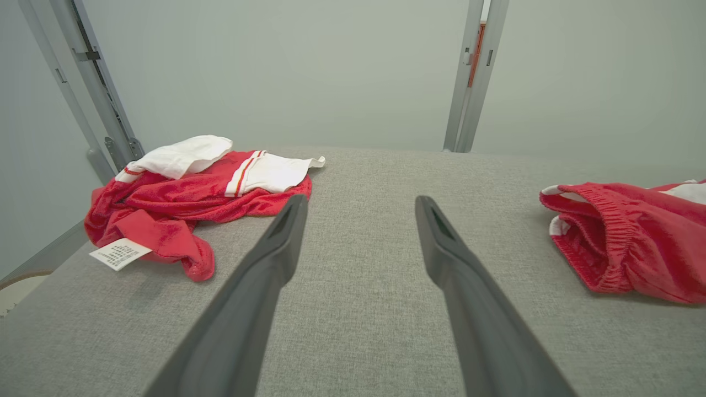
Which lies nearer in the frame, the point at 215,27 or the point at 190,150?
the point at 190,150

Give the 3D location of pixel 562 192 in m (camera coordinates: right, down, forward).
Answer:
(0.208, 0.004, 0.264)

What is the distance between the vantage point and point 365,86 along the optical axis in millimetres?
708

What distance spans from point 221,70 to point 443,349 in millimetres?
813

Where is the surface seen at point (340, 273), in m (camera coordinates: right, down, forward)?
(-0.012, 0.076, 0.240)

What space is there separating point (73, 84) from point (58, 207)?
1.114ft

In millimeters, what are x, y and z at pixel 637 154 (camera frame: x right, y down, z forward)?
(778, -95, 706)

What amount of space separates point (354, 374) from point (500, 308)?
0.16 metres

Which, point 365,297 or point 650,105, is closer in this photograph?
point 365,297

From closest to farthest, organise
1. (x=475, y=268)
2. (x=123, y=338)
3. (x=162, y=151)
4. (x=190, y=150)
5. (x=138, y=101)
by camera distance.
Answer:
1. (x=475, y=268)
2. (x=123, y=338)
3. (x=162, y=151)
4. (x=190, y=150)
5. (x=138, y=101)

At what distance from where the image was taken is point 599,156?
2.374 ft

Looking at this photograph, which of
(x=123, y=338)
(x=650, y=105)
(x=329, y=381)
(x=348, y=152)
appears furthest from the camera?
(x=650, y=105)

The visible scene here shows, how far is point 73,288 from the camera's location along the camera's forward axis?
0.783 ft

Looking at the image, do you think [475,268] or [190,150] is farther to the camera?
[190,150]

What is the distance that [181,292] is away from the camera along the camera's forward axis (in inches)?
9.00

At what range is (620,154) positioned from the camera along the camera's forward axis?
71.2 cm

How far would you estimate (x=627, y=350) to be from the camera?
182 mm

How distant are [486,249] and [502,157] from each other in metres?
0.24

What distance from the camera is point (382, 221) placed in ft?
0.96

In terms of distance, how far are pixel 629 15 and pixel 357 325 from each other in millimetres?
841

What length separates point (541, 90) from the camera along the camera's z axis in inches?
25.77

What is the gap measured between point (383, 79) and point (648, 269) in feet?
2.05

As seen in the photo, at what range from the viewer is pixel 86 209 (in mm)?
760
